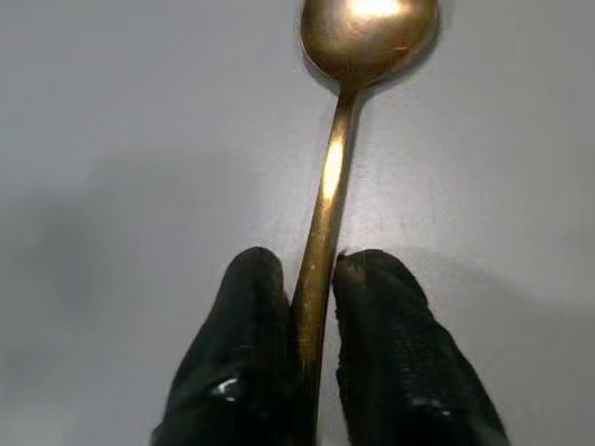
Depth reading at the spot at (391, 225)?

I'd estimate 11.2 cm.

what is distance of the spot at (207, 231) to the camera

Its depth is about 12.4 cm.

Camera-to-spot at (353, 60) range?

12.1 cm from the camera.

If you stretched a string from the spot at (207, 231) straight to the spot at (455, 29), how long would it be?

It's about 8.6 cm.

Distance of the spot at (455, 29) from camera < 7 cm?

No

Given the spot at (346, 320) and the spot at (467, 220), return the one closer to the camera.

The spot at (346, 320) is closer to the camera.

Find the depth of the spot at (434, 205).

I'd say 11.2 cm.

